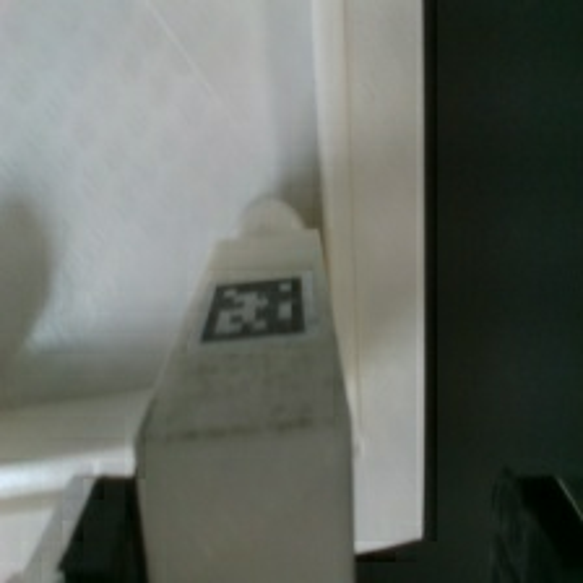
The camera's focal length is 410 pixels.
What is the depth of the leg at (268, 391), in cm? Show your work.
Actual size ≈ 2.7 cm
Edges: (154, 391), (344, 391)
Size in pixels = 344 - 154 = 190 px
Depth = focal length * actual size / size in pixels = 410 * 2.7 / 190 = 5.8 cm
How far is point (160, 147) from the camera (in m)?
0.136
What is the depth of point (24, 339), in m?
0.145
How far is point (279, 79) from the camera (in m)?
0.134
